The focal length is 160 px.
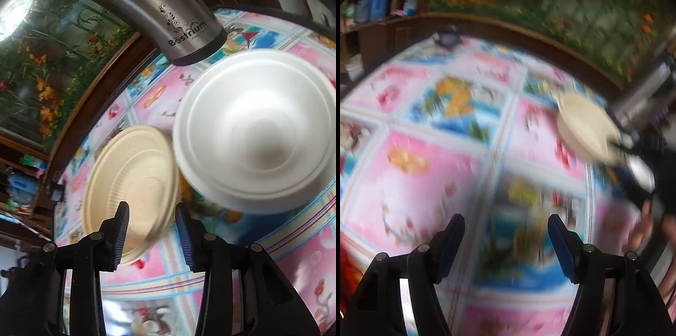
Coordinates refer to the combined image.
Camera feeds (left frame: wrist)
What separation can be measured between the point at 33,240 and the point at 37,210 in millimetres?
1852

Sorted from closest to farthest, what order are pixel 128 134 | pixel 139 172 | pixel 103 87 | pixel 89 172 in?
pixel 128 134 → pixel 139 172 → pixel 89 172 → pixel 103 87

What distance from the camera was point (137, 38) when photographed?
694 mm

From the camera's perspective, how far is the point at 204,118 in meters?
0.126

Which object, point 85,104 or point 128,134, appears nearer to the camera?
point 128,134

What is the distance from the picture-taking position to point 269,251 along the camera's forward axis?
86mm

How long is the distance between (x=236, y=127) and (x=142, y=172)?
0.121 m

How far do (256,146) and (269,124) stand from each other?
0.025 metres

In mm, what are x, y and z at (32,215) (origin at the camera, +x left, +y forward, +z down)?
(1666, 1373, 611)

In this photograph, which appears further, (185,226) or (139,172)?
(139,172)

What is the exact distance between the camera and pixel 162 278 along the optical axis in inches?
5.09

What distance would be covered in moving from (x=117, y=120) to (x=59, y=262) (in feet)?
0.964

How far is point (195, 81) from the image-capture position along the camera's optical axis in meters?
0.126

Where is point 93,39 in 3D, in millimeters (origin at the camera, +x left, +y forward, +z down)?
(432, 660, -804)

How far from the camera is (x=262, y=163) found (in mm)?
111

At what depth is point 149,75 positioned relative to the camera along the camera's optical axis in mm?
286

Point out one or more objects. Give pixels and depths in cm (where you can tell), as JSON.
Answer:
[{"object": "steel flask", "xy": [179, 28]}, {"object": "beige bowl", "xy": [132, 186], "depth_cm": 20.0}, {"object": "white bowl", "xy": [260, 129], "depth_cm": 12.0}]

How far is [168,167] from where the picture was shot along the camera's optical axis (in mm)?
115
